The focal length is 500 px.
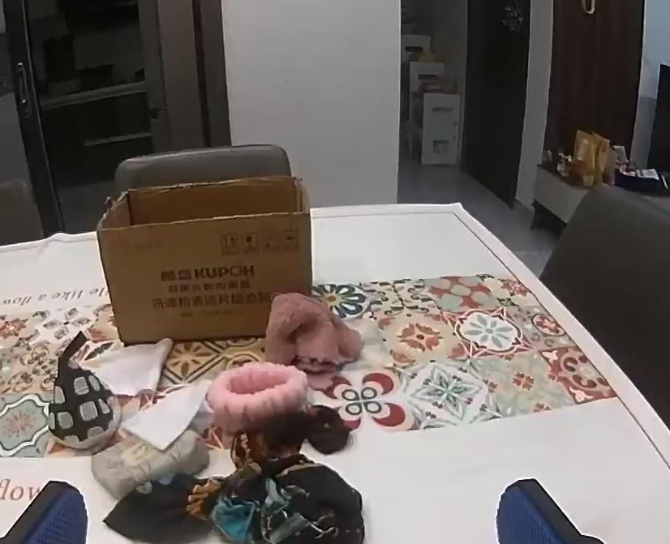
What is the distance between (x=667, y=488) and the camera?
371 mm

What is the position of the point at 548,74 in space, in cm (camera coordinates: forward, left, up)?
(251.9, -122.1, 115.2)

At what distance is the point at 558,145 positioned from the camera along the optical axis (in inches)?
104.73

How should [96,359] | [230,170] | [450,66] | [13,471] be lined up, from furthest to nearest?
[450,66] > [230,170] > [96,359] > [13,471]

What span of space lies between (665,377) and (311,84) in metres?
1.420

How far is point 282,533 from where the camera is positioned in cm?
29.5

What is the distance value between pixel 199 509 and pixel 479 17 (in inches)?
151.55

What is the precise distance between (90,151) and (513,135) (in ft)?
9.774

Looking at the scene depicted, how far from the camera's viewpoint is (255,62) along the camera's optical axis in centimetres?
156.9

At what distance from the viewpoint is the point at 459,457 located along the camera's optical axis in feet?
1.379

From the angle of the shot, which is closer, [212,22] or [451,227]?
[451,227]

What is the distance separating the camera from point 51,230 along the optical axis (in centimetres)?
178.5

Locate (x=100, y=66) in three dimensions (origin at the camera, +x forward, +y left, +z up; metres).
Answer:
(3.394, 1.783, 1.682)

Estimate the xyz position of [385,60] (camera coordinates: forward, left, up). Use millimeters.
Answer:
(1629, -185, 739)

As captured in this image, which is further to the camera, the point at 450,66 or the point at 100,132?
the point at 450,66

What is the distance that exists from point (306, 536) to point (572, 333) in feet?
1.498

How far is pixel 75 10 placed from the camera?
3082 mm

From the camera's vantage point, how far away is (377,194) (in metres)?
1.859

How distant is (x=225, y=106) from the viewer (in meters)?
1.622

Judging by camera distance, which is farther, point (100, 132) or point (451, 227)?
point (100, 132)

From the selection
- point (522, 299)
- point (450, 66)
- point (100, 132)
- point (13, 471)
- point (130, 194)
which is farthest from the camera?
point (450, 66)

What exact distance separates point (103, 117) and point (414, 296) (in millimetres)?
3382

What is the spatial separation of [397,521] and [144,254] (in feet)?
1.207
